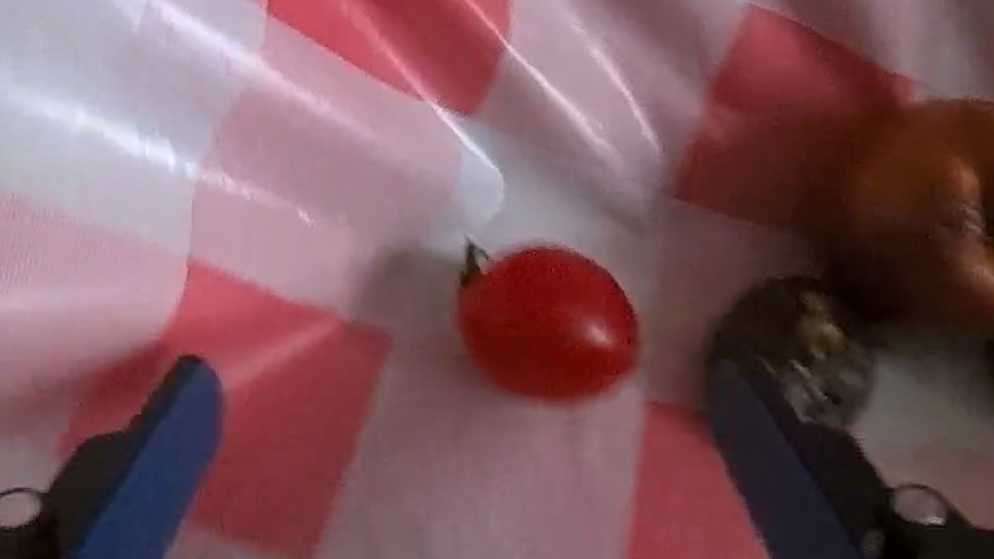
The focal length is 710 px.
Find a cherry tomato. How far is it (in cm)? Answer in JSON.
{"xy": [544, 321], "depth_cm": 13.2}
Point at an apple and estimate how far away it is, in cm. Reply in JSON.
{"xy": [953, 217], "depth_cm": 12.5}
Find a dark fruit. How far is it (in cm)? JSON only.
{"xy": [787, 326], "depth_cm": 13.8}
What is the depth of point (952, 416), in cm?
14.9
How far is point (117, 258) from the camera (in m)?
0.11
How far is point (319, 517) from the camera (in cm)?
12.2
